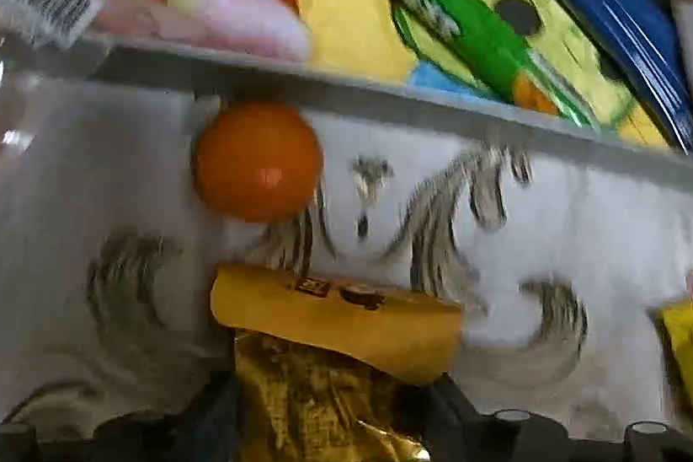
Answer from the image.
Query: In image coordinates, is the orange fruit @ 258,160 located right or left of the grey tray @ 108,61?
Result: right
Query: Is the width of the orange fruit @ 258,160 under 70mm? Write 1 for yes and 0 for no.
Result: 1
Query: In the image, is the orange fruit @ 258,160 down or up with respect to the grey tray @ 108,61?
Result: down
